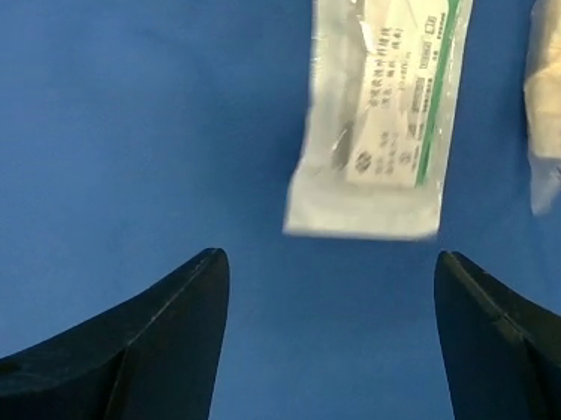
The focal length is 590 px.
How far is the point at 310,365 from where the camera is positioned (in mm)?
235

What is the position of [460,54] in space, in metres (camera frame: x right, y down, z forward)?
(0.064, -0.055, 0.203)

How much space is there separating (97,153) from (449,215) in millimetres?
129

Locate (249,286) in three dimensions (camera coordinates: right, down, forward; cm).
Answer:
(-1.1, 2.8, 22.2)

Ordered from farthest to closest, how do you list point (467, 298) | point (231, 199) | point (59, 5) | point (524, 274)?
1. point (524, 274)
2. point (231, 199)
3. point (59, 5)
4. point (467, 298)

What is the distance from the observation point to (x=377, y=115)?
0.206 meters

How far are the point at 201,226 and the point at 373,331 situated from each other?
80mm

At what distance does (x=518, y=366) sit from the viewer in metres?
0.078

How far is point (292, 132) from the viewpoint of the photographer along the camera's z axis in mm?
207

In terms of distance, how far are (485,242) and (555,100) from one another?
61 millimetres

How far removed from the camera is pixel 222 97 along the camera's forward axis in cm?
20.1

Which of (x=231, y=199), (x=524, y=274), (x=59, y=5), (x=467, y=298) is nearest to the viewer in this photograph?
(x=467, y=298)

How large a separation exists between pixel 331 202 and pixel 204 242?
0.048 m

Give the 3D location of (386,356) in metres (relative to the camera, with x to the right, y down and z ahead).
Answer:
(0.043, 0.059, 0.238)

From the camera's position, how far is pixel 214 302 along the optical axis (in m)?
0.138

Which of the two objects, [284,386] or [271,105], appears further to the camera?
[284,386]

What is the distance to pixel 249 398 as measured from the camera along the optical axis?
0.776ft

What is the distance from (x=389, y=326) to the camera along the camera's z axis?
0.235 meters

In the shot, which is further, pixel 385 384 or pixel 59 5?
pixel 385 384

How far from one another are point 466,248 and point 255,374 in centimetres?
9.6

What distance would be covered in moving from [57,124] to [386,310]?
137 millimetres

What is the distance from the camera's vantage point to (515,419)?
3.15 inches

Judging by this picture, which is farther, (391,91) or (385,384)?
(385,384)
